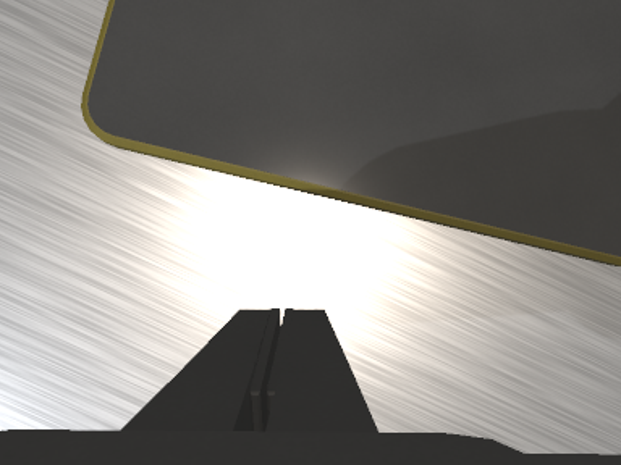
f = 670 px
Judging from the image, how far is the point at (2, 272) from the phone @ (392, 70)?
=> About 10.8 cm
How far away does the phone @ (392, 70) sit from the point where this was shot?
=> About 16.8 cm
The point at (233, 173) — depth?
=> About 16.7 cm
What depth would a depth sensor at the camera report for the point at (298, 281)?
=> About 17.3 cm
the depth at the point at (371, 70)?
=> About 16.8 cm
